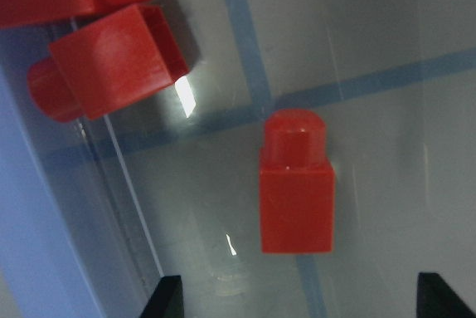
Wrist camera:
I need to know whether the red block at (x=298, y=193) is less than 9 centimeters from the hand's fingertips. yep
